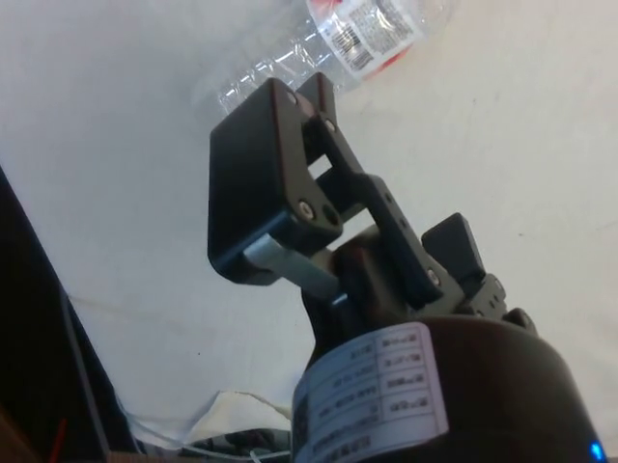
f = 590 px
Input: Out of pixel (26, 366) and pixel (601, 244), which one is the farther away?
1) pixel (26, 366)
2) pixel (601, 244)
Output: 1
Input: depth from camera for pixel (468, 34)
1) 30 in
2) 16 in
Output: 2
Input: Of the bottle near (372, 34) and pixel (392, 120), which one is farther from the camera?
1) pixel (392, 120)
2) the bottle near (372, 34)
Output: 1
